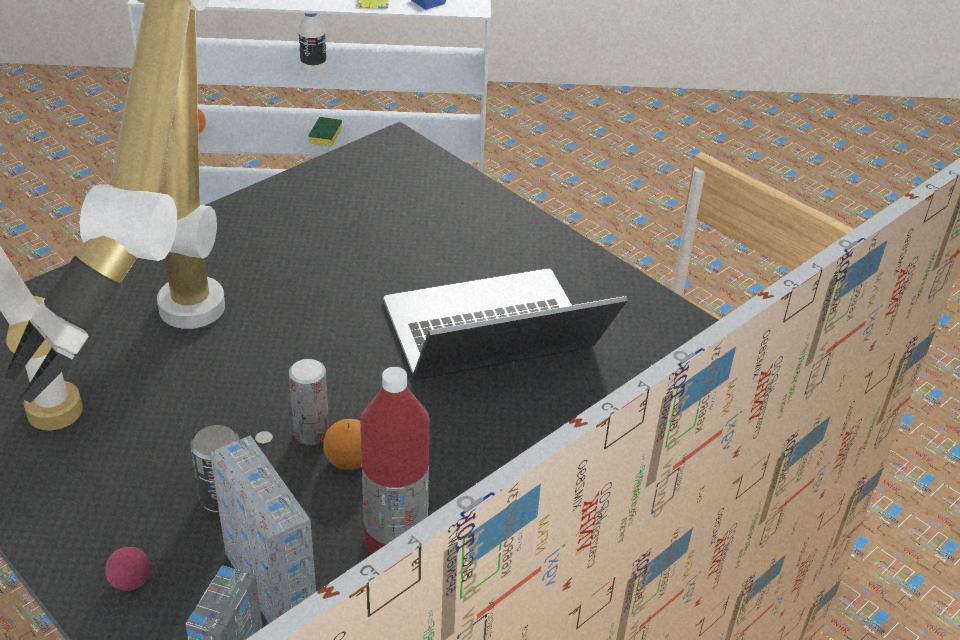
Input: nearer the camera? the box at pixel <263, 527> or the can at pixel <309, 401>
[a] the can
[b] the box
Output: b
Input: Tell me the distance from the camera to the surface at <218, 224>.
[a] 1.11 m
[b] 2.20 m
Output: b
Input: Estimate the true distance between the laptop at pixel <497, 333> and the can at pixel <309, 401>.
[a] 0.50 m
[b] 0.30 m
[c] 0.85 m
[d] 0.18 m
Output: b
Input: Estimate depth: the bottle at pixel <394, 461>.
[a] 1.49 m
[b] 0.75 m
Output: a
